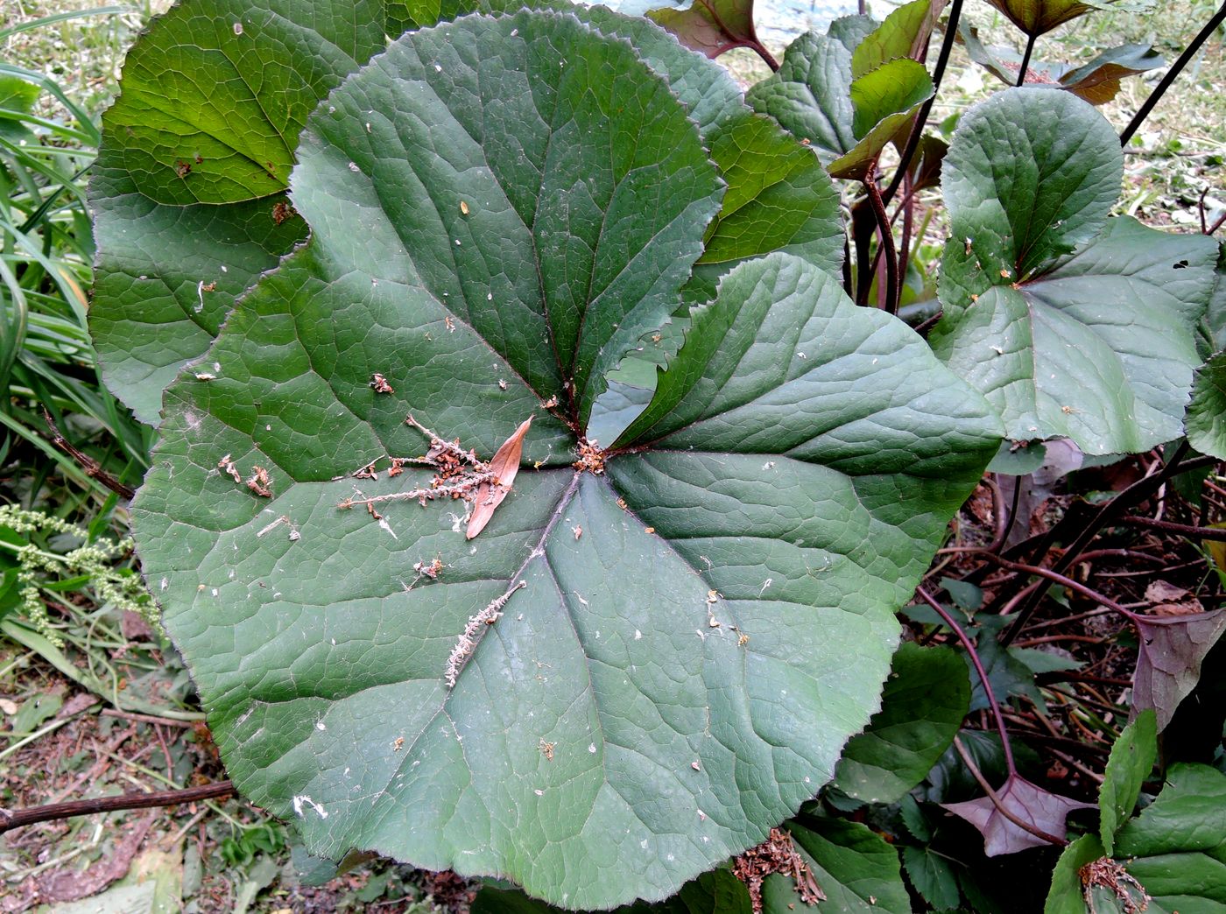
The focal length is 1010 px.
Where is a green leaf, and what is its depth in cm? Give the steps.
Location: (575, 575)
Edge pixels: (465, 24), (612, 905)
Size in pixels = sqrt((612 - 465)^2 + (905 - 24)^2) = 893 px
True size: about 28.1 cm
Distance = focal length * true size / size in pixels = 1010 * 28.1 / 893 = 31.8 cm
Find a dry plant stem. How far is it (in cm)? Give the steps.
Location: (1097, 524)
Edge pixels: (1002, 637), (1186, 448)
Size in pixels = sqrt((1186 - 1002)^2 + (637 - 448)^2) = 264 px
True size: about 11.9 cm
Distance = focal length * true size / size in pixels = 1010 * 11.9 / 264 = 45.5 cm
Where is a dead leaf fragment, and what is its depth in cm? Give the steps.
Location: (1020, 807)
Edge pixels: (944, 807), (1093, 807)
Size in pixels = 1093 - 944 = 149 px
True size: about 6.1 cm
Distance = focal length * true size / size in pixels = 1010 * 6.1 / 149 = 41.3 cm
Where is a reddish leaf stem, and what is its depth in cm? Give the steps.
Location: (982, 680)
Edge pixels: (921, 587), (1017, 770)
Size in pixels = sqrt((1017 - 921)^2 + (770 - 587)^2) = 207 px
True size: about 9.0 cm
Distance = focal length * true size / size in pixels = 1010 * 9.0 / 207 = 43.9 cm
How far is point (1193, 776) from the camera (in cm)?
39.6
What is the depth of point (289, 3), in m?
0.343
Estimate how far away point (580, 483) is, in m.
0.345
